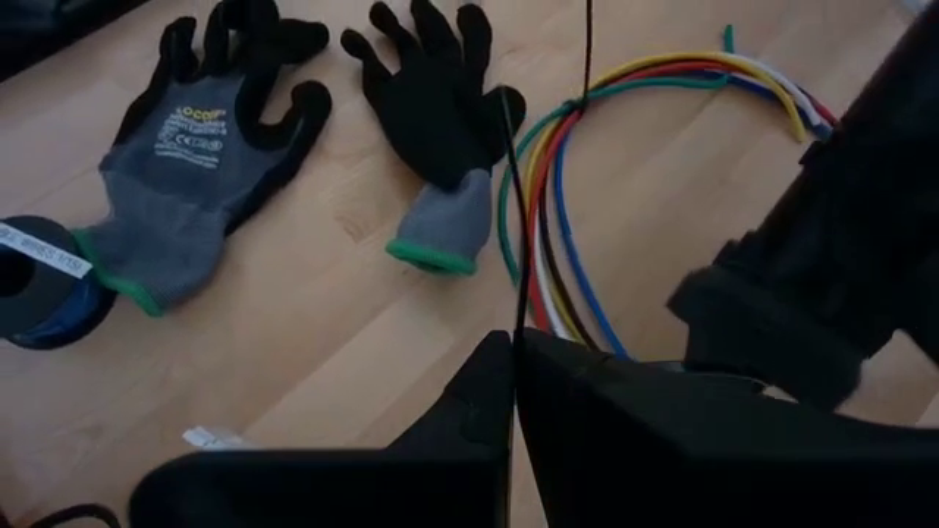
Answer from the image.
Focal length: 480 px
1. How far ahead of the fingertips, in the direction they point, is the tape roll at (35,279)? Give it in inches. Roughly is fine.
About 5 in.
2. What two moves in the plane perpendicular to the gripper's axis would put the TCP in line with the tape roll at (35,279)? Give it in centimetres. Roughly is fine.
Go 24 cm to the left and 3 cm down.
